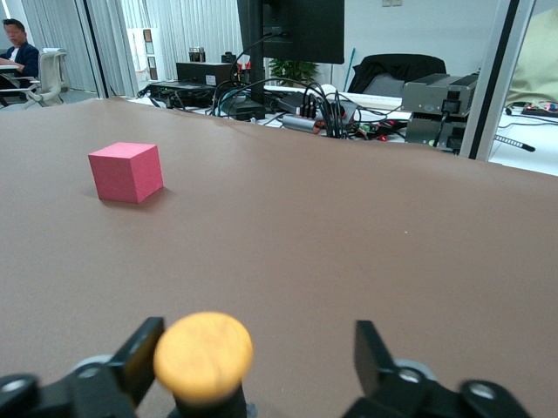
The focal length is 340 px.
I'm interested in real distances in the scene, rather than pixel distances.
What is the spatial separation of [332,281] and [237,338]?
0.557ft

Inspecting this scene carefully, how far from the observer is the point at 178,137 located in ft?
2.32

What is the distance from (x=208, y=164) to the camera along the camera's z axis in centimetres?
55.7

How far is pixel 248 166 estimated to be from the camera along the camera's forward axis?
1.784 feet

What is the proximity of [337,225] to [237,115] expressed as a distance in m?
0.63

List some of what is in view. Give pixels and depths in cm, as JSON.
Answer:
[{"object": "cap", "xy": [204, 355], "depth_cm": 12.0}]

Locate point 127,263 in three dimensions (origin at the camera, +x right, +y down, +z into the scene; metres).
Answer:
(-0.141, 0.047, 0.309)

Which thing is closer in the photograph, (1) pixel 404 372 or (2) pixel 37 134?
(1) pixel 404 372

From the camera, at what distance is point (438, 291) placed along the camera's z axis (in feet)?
0.90

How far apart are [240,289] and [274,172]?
0.27 meters

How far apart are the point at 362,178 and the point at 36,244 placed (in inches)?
16.05

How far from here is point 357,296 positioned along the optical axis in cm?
26.9

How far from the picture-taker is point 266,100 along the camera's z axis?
1026mm

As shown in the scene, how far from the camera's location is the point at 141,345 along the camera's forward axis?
0.415 feet

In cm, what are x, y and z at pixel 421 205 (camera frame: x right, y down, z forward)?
(17.2, -1.0, 41.5)

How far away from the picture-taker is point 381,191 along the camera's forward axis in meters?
0.45

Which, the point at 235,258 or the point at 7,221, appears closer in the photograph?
the point at 235,258
